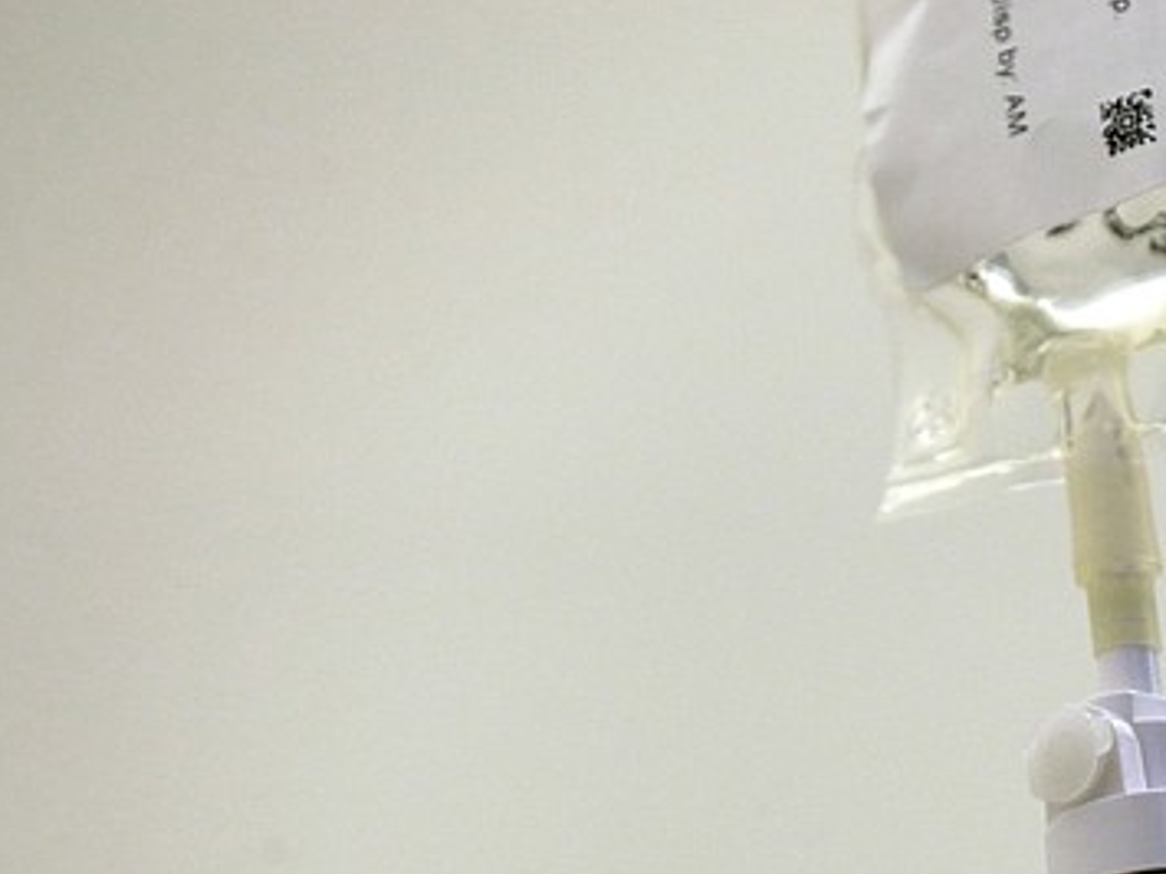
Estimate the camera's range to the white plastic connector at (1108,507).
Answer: 39.7 cm
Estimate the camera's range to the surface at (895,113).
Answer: 39.4 cm
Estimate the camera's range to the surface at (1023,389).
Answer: 40.7 cm
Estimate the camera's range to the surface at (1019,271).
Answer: 39.4 cm
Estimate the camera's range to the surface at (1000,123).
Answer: 38.5 cm
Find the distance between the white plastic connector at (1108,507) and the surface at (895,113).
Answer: 4.2 cm
